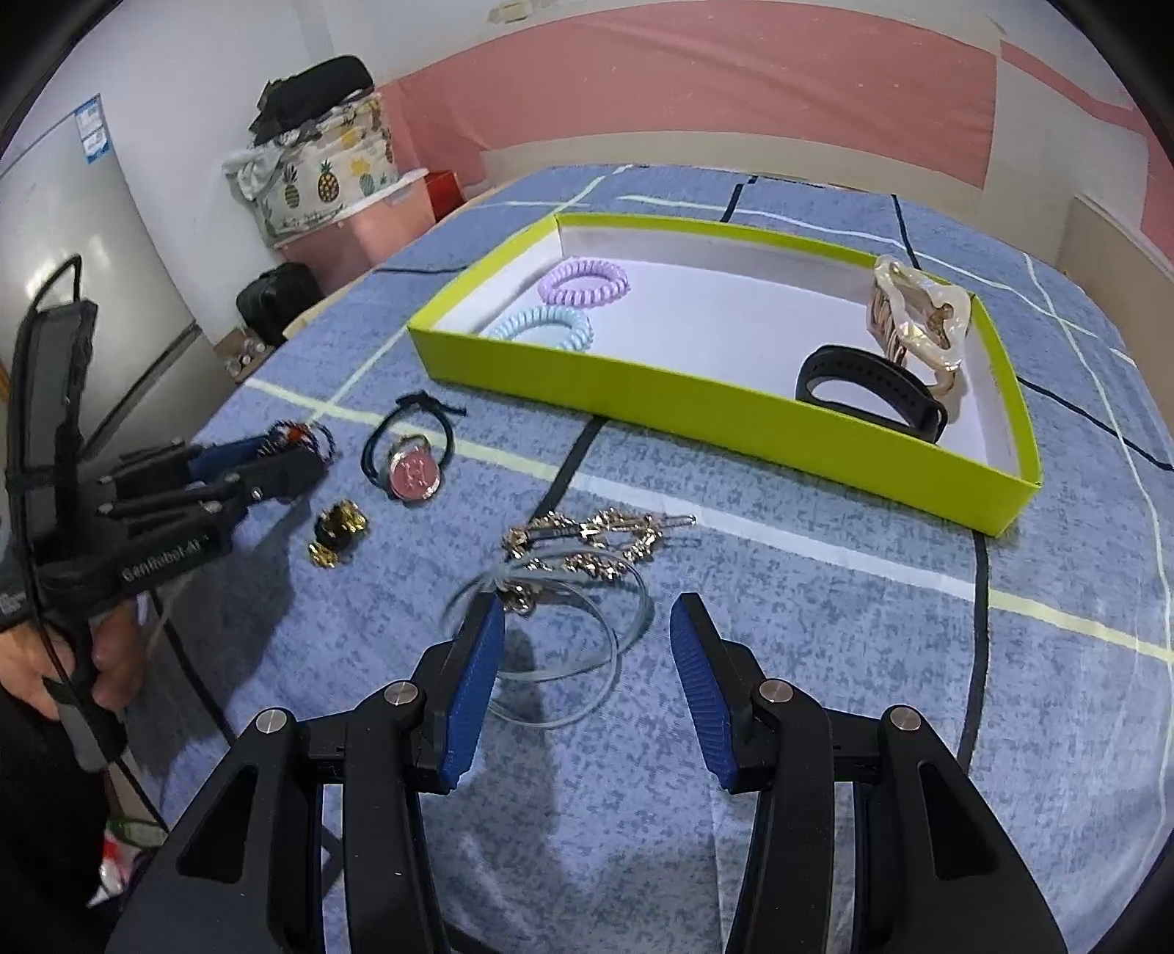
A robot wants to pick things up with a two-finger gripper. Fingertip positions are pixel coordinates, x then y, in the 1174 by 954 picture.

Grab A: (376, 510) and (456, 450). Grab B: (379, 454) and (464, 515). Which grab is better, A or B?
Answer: A

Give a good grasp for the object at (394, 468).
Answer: [[375, 512], [461, 451]]

